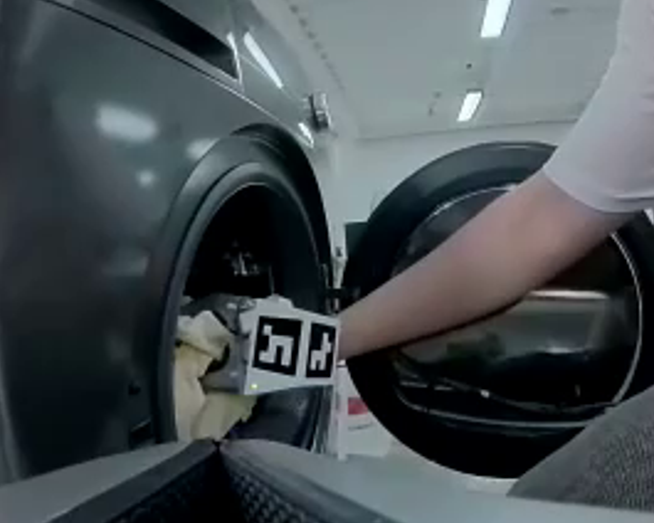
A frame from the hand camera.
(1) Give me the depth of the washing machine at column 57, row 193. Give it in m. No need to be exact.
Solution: 0.14 m from the camera.
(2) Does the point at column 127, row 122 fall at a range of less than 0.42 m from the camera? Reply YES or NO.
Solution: YES.
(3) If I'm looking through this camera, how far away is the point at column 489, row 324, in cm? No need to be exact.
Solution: 47 cm.
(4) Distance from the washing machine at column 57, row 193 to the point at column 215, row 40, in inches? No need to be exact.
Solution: 8 in or so.
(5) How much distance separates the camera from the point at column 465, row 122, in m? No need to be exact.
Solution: I'd say 5.34 m.
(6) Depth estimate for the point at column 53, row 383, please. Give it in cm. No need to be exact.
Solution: Estimated at 13 cm.
